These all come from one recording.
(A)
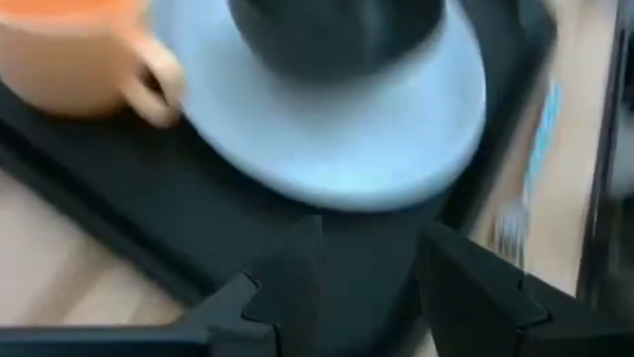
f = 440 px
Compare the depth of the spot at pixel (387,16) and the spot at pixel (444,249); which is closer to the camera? the spot at pixel (444,249)
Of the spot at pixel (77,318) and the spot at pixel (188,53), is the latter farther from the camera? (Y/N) Y
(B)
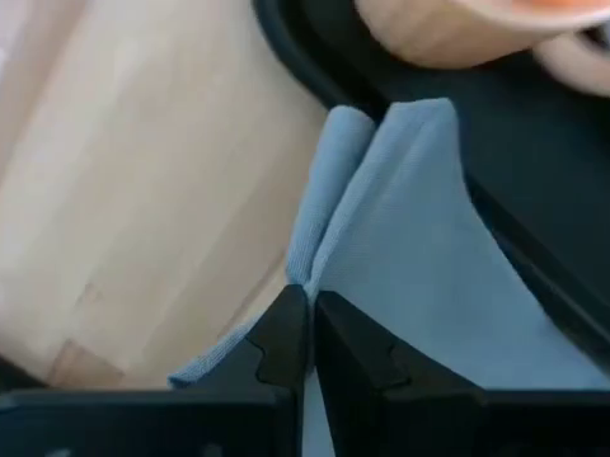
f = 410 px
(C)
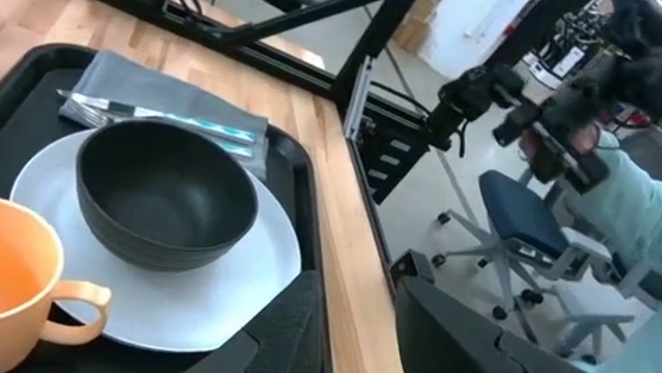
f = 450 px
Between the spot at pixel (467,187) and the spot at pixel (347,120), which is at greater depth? the spot at pixel (467,187)
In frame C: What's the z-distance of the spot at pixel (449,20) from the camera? approx. 173.8 in
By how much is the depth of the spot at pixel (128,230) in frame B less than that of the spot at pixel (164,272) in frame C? 5.9 in
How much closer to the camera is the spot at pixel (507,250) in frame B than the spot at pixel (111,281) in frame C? 5.9 in
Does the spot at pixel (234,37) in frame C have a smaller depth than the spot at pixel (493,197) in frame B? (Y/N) N
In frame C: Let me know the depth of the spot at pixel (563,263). approx. 84.0 in
